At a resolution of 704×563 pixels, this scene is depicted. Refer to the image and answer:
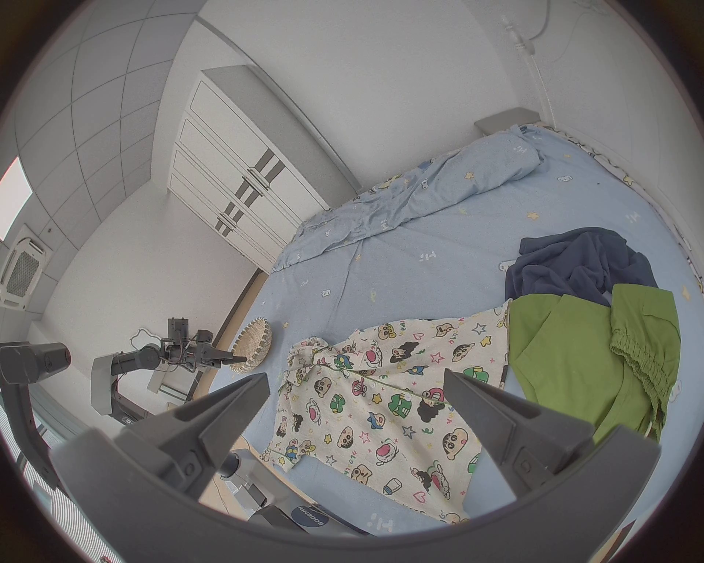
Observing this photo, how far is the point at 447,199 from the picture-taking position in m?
0.603

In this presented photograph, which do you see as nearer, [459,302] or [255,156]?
[459,302]

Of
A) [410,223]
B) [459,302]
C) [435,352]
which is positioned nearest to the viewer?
[435,352]

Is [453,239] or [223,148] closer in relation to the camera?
[453,239]

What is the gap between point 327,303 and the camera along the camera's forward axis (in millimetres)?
696

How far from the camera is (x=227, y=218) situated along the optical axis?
70.71 inches

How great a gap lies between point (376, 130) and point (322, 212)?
81.1 centimetres

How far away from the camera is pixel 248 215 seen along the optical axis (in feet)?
5.597

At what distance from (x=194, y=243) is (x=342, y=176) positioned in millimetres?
2804

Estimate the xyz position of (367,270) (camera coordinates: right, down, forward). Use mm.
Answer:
(55, -40, 674)

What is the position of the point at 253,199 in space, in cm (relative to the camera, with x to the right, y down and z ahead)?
(-88.6, -74.5, 152.4)

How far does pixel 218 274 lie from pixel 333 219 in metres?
2.929

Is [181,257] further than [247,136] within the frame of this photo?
Yes

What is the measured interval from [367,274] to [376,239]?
7.50 inches

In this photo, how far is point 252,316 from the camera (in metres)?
1.109

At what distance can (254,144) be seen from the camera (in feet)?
3.587

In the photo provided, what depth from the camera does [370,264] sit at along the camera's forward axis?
68.9 cm

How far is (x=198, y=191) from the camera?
154.1cm

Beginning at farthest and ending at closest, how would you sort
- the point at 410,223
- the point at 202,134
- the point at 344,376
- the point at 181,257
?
the point at 181,257 → the point at 202,134 → the point at 410,223 → the point at 344,376

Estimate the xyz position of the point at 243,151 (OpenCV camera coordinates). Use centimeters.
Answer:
(-82.0, -98.9, 114.5)

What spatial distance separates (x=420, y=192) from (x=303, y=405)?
0.826m

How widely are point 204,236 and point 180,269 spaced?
2.353 ft

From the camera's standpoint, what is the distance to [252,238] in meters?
1.990
